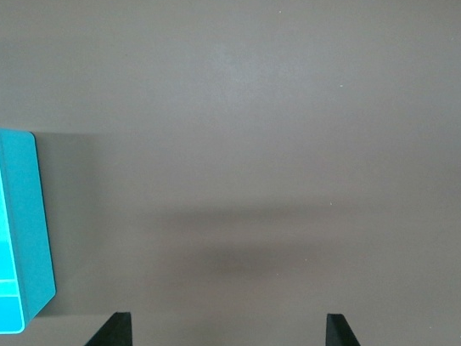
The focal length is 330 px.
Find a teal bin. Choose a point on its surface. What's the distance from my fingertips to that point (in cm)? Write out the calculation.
Where the fingertips would meet: at (230, 319), depth ≈ 16.4 cm
Teal bin: at (29, 282), depth ≈ 52.6 cm
Forward = object depth − fingertip depth = 52.6 − 16.4 = 36.2 cm
Right of the fingertips ≈ -34.8 cm
Down from the fingertips ≈ 7.9 cm
Straight-line distance = √(forward² + right² + down²) = √(36.2² + (-34.8)² + 7.9²) = 50.8 cm
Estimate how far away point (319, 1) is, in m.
0.508
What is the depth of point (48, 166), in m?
0.565
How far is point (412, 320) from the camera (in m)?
0.619
